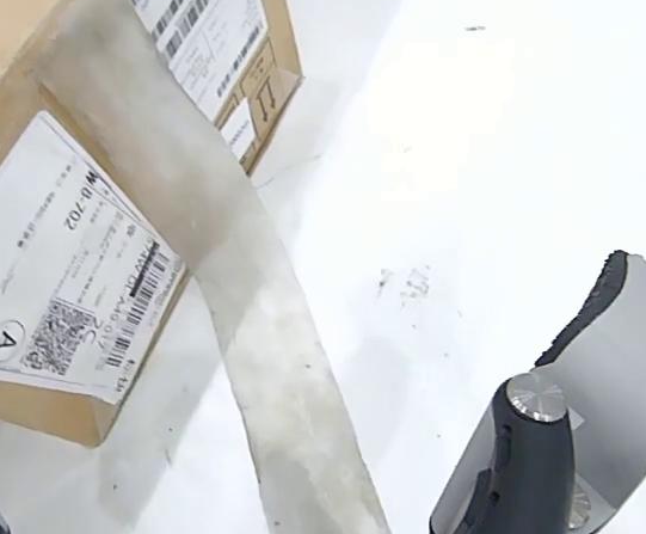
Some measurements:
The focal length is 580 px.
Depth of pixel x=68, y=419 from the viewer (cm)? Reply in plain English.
The camera sees pixel x=68, y=419 at a depth of 23.8 cm.

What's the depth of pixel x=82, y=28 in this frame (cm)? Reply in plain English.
From the lens, pixel x=82, y=28 is about 17.2 cm away.

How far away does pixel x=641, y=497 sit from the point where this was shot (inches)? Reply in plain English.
Pixel x=641, y=497 is at a depth of 9.0 in.

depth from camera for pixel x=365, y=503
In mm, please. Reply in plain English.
The range from the camera to pixel x=365, y=503 is 244 mm.

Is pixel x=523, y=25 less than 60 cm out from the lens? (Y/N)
Y

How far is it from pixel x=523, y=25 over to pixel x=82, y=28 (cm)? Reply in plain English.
The vector from pixel x=523, y=25 to pixel x=82, y=28 has a length of 25.5 cm.

